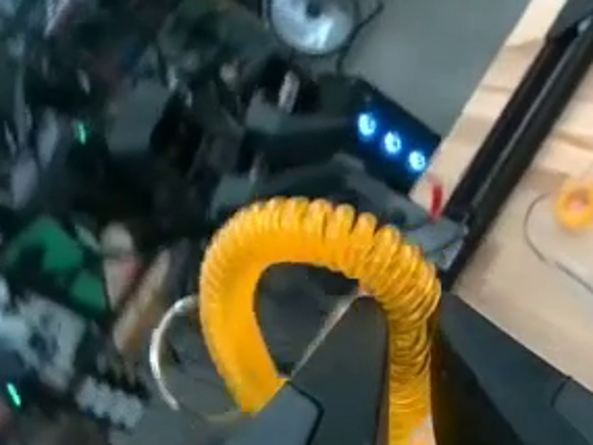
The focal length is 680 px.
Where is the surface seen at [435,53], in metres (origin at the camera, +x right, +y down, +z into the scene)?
(0.646, -0.782, 3.066)

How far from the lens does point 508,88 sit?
791 millimetres

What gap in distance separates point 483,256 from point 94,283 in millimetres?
1670

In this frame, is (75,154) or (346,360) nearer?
(346,360)

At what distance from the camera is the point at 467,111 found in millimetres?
854

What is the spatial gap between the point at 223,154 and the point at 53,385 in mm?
1687

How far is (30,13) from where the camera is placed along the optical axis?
13.166 feet

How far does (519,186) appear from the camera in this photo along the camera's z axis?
700 mm

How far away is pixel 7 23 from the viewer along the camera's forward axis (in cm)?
397.0

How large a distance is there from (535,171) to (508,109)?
107mm

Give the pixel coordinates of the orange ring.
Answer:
(413,364)

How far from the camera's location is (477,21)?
2.865 metres

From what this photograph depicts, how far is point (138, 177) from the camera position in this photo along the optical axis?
0.444 metres

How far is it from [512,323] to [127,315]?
1.332m

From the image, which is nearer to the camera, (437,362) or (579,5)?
(437,362)

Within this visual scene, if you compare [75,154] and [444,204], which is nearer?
[75,154]

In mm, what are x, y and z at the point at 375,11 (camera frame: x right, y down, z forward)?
(489, -1291, 4094)

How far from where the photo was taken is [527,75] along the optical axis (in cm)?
76.1
